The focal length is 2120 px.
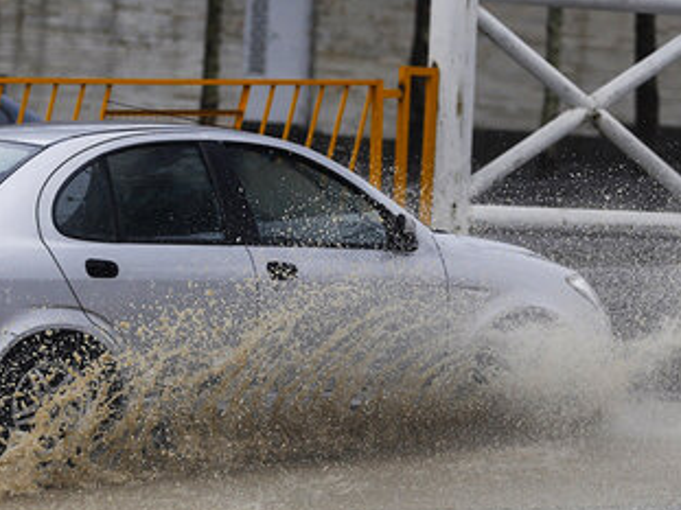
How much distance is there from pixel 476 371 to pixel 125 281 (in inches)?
74.8

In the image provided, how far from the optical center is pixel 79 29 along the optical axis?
37415 millimetres

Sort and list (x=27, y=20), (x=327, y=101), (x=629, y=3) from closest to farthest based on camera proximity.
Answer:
(x=629, y=3) → (x=327, y=101) → (x=27, y=20)

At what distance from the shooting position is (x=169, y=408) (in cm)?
887

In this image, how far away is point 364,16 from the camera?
39.9 metres

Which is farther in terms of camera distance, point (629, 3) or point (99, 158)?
point (629, 3)

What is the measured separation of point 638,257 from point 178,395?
18.2 feet

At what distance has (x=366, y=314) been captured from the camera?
9447 mm

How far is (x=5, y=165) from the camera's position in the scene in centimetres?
900

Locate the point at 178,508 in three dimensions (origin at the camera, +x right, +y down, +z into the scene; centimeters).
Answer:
(-62, 97, 812)

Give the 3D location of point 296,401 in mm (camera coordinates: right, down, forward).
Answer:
(-192, 641, 9276)

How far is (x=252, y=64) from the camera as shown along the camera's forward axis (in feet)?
129

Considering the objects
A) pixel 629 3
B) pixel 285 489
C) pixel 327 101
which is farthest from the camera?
pixel 327 101

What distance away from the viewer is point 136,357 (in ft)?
28.7

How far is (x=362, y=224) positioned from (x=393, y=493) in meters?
1.60

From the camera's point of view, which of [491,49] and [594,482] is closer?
[594,482]

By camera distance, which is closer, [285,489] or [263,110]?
[285,489]

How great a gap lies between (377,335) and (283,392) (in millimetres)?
533

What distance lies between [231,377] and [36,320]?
3.17ft

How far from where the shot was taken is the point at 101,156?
911 centimetres

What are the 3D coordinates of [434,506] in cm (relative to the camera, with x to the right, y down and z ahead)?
(36, 97, 825)

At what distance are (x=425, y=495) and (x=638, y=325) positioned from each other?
4.22 m

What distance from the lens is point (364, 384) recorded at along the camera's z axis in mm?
9467
